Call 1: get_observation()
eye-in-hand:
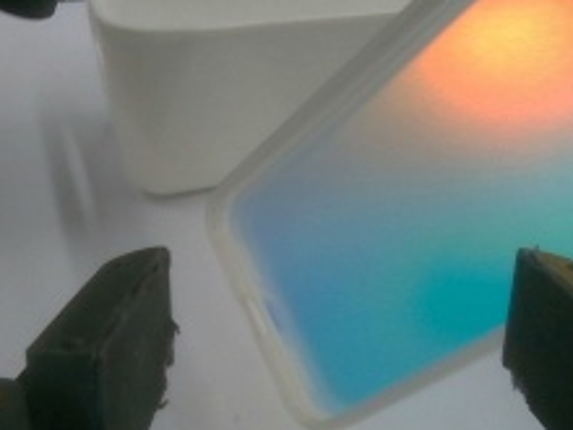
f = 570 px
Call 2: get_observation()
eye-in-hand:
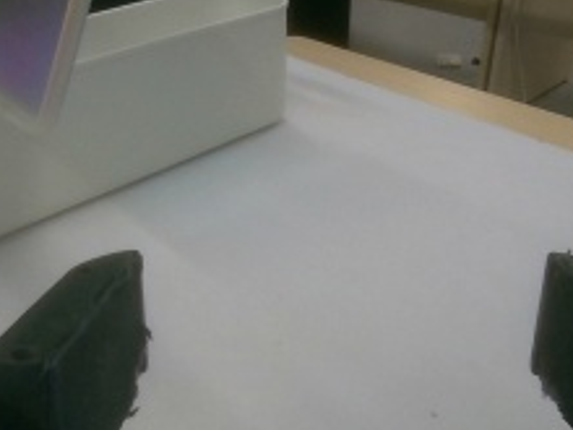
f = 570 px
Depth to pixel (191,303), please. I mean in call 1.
Approximately 24.2 centimetres
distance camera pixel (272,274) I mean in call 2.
Approximately 31.2 centimetres
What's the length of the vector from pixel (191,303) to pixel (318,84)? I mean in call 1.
Approximately 11.2 centimetres
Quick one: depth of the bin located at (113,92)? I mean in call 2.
Approximately 35.1 centimetres
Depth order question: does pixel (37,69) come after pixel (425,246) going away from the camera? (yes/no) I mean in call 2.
No
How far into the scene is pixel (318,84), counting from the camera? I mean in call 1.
Approximately 25.7 centimetres
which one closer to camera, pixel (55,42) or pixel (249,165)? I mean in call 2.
Pixel (55,42)
